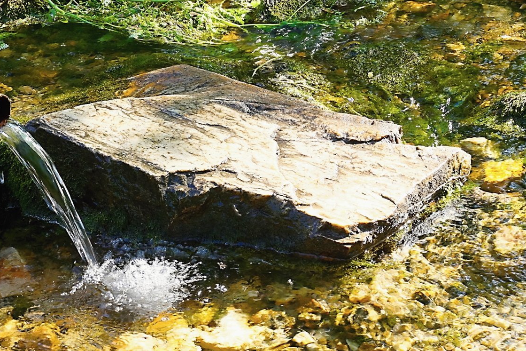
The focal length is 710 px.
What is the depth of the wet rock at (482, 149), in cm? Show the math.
Opposite edges: (459, 142), (499, 150)
Real size ~ 22.1 cm
Size in the image = sqrt((499 - 459)**2 + (150 - 142)**2) = 41 px
Depth = focal length * real size / size in the image = 710 * 22.1 / 41 = 382.7 cm
